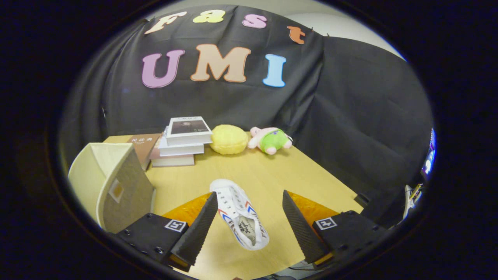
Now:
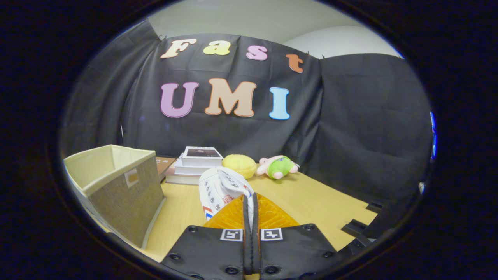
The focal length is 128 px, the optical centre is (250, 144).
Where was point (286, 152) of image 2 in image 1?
[278, 120]
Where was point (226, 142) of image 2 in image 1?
[214, 108]
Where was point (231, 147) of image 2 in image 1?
[219, 113]
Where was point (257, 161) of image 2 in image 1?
[248, 131]
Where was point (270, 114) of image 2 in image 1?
[264, 80]
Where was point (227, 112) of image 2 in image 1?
[216, 77]
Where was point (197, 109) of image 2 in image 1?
[182, 76]
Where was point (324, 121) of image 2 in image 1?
[320, 93]
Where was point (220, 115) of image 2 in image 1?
[208, 81]
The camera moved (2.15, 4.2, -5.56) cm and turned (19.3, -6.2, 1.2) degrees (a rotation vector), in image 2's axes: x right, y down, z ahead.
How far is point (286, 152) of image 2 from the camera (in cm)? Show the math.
Match in image 1: (278, 120)
Lens distortion: too large to triangulate
Depth ≈ 96.0 cm
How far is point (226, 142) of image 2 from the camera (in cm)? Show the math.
Match in image 1: (214, 108)
Lens distortion: too large to triangulate
Depth ≈ 85.8 cm
